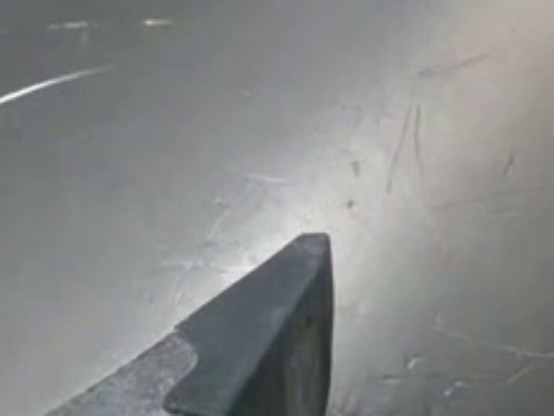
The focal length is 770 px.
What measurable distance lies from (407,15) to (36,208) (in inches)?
7.09

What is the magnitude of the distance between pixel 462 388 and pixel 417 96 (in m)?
0.125

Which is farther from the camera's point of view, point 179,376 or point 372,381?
point 372,381

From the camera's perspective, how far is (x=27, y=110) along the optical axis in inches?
13.38

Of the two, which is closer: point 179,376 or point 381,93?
point 179,376

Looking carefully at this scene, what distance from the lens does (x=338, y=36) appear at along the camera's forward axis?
1.133 feet

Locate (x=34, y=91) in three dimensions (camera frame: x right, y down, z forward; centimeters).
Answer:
(-10.3, -5.1, 34.3)

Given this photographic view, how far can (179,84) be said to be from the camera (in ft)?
1.121

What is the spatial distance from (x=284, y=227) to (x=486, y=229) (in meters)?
0.083

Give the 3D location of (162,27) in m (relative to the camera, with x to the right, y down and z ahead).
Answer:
(-0.050, -0.082, 0.351)

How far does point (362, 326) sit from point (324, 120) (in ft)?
0.296

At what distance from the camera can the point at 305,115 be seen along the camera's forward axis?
0.334 meters

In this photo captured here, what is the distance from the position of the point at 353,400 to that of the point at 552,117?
5.84 inches

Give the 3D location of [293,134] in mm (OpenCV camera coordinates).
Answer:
(8, -32, 332)

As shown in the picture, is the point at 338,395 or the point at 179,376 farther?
the point at 338,395

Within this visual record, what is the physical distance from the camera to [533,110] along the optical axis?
32.8 cm

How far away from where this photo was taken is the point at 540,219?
0.314 metres

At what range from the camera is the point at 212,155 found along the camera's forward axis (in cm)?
33.0

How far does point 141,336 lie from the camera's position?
30.6cm

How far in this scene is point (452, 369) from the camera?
0.297 metres
